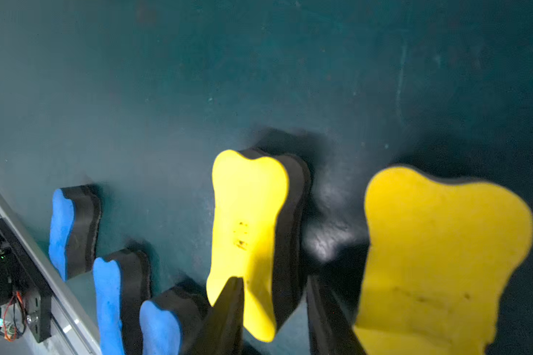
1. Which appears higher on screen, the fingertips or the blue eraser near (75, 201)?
the blue eraser near (75, 201)
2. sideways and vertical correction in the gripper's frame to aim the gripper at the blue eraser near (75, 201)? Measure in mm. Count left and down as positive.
(155, 28)
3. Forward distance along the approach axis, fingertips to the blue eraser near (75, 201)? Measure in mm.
93
